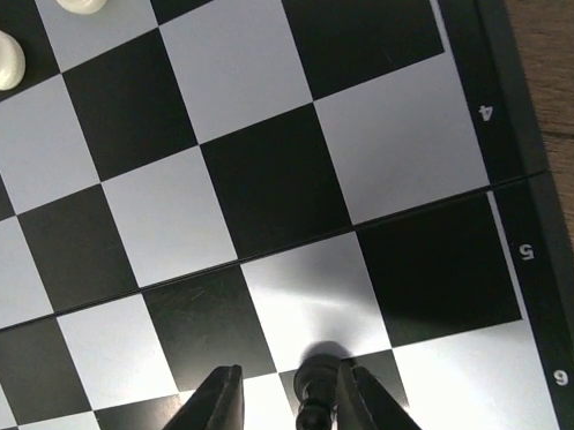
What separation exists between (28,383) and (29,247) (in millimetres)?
46

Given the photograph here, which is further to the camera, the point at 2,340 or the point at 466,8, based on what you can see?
the point at 2,340

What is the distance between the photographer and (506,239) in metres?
0.105

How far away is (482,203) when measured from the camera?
105 millimetres

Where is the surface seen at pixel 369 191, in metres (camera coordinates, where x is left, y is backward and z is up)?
(-0.020, -0.110, 0.006)

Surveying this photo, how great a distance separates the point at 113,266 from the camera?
12.8 centimetres

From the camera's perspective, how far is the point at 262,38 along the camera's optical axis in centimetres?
11.1

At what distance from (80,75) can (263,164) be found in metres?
0.057

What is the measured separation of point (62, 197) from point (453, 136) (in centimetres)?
10.7

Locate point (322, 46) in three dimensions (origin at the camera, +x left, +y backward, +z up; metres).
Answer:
(-0.008, -0.108, 0.040)

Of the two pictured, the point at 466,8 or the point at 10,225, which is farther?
the point at 10,225

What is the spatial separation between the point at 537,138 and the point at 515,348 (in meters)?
0.050

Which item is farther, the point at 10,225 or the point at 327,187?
the point at 10,225

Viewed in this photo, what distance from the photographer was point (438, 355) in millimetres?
111

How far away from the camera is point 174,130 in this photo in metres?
0.119

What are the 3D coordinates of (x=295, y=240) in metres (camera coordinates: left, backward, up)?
(-0.002, -0.116, -0.007)

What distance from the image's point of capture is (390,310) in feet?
0.369

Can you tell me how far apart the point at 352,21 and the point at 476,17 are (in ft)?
0.089

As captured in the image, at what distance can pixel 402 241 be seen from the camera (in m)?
0.110

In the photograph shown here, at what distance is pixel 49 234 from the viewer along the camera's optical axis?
13.2cm
